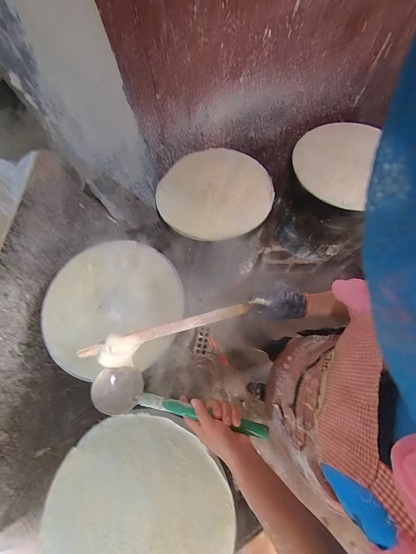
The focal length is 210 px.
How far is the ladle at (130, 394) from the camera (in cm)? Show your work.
Opposite edges: (91, 399), (267, 427)
Real size ~ 33.2 cm
Size in the image = sqrt((267 - 91)**2 + (427 - 399)**2) = 178 px
Distance = focal length * real size / size in the image = 210 * 33.2 / 178 = 39.2 cm
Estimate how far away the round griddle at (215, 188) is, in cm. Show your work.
Opposite edges: (155, 194), (274, 194)
Real size ~ 39.9 cm
Size in the image = 274 - 155 = 119 px
Distance = focal length * real size / size in the image = 210 * 39.9 / 119 = 70.4 cm
